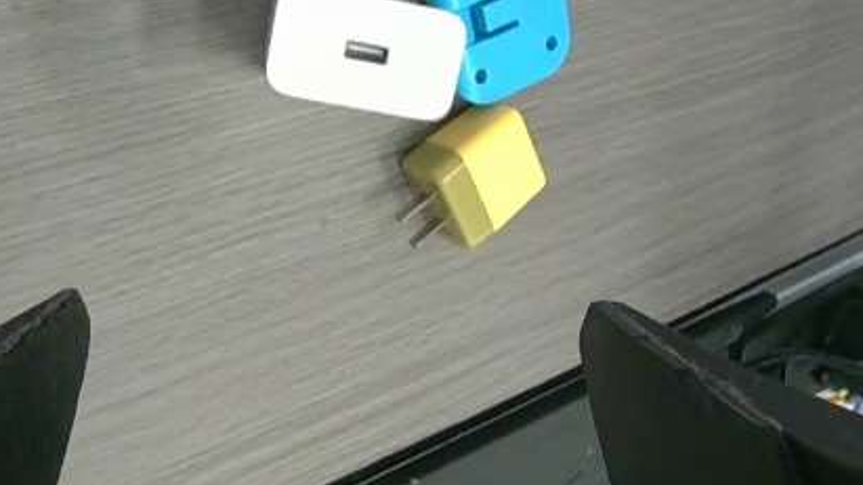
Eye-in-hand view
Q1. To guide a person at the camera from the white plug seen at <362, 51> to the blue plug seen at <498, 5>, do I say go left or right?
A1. right

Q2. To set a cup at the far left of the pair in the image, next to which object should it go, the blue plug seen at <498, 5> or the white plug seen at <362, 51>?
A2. the white plug

